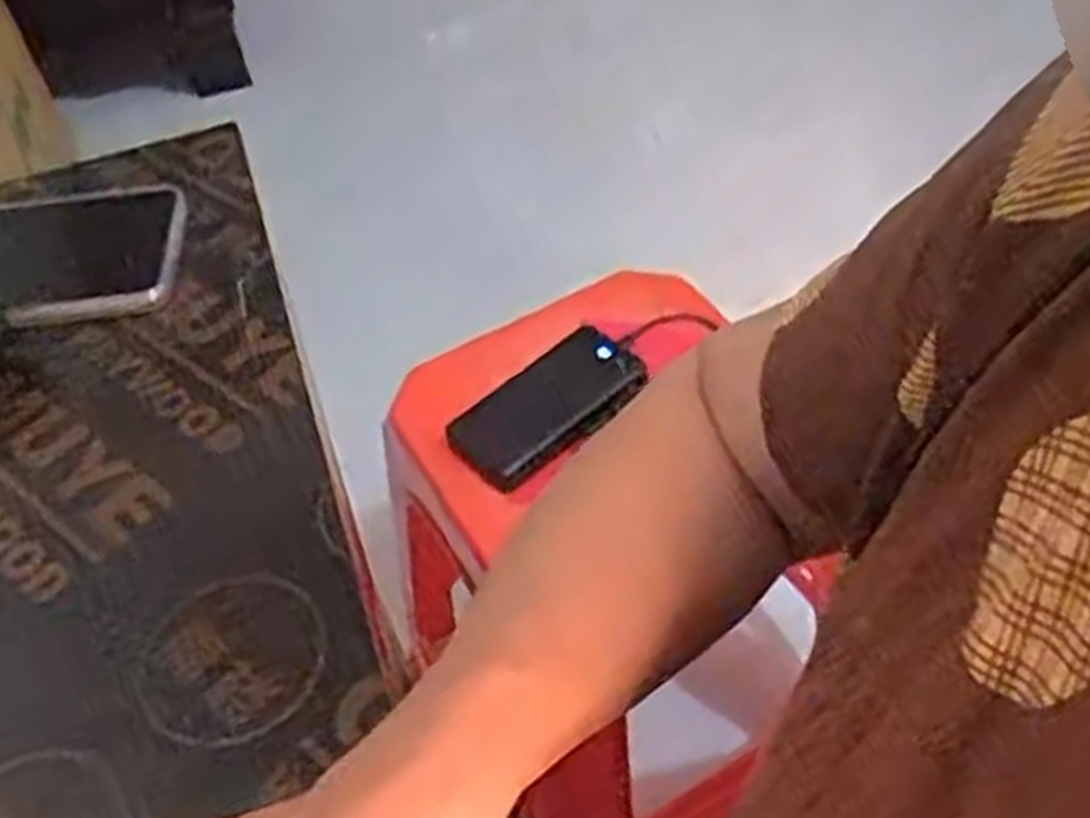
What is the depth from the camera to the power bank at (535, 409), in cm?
89.9
